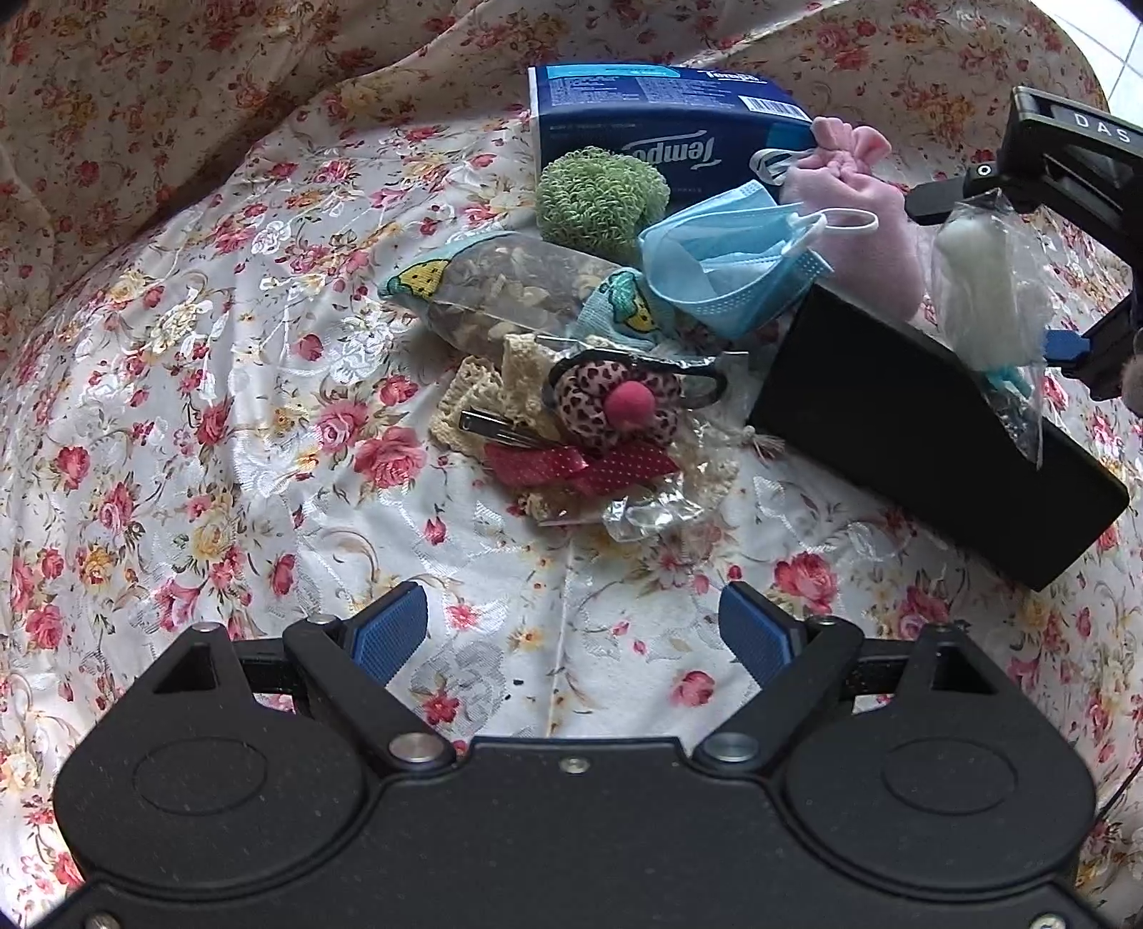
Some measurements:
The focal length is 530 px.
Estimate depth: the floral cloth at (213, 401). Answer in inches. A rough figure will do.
8 in.
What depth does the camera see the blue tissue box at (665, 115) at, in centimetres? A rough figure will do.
23 cm.
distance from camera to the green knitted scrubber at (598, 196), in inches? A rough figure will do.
8 in.
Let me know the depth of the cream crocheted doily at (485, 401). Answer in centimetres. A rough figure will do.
19 cm.
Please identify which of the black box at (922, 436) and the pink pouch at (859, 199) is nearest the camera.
The black box.
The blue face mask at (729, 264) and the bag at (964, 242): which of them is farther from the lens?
The blue face mask.
